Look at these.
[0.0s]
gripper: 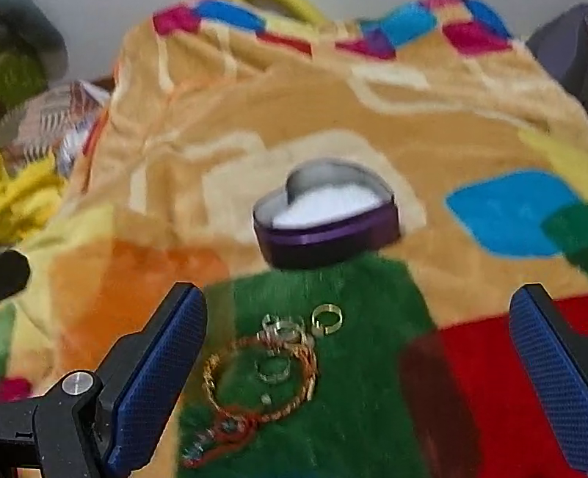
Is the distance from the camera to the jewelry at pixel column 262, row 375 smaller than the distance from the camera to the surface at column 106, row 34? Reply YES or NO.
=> YES
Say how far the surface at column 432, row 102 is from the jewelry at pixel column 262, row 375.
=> Best guess: 345 mm.
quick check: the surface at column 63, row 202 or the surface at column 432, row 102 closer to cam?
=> The surface at column 432, row 102.
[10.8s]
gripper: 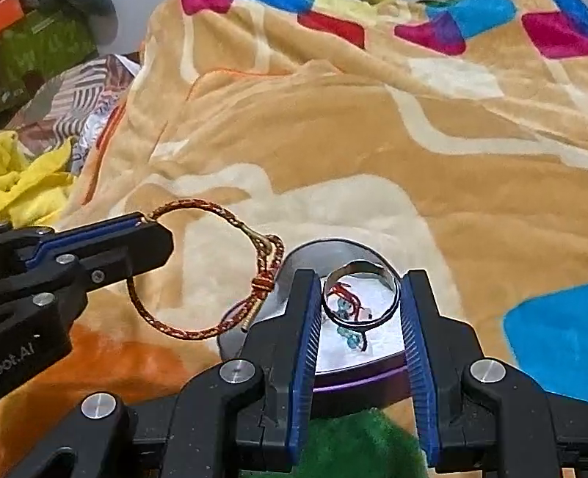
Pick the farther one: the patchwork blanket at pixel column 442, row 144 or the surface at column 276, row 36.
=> The surface at column 276, row 36 is the farther one.
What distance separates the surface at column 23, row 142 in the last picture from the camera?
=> Roughly 984 mm.
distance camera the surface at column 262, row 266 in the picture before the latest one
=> Close to 330 mm.
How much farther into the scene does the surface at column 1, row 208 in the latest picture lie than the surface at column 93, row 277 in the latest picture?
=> Roughly 393 mm farther from the camera.
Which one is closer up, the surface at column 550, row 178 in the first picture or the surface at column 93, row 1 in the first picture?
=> Should be the surface at column 550, row 178 in the first picture.
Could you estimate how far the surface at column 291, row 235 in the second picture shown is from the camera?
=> I'd say 315 mm.
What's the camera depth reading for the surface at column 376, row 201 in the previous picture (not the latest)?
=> Maybe 313 mm.
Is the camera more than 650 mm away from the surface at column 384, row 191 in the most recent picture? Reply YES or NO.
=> NO
